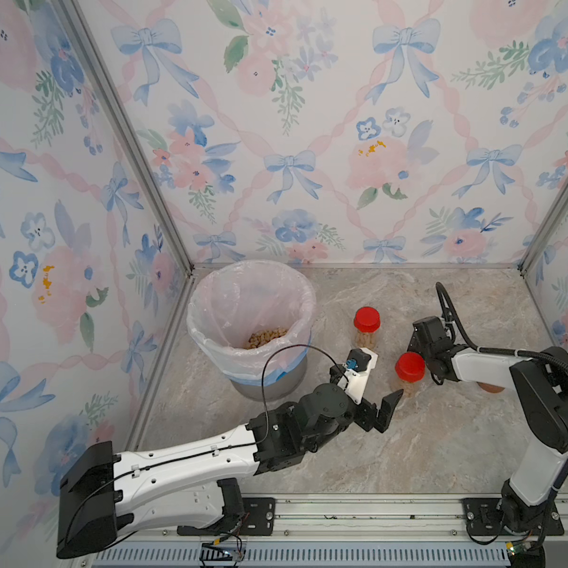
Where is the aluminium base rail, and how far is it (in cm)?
(321, 519), 77.0 cm
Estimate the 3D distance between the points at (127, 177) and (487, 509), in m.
1.178
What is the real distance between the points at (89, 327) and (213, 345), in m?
0.300
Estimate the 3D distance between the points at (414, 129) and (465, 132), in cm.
13.1
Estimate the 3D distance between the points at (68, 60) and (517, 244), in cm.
130.1
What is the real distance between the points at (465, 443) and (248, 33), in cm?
105.4
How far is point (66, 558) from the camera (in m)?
0.432
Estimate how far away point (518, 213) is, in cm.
110.7
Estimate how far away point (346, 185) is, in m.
1.041
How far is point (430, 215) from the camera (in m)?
1.116
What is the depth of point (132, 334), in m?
0.943
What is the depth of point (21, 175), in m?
0.597
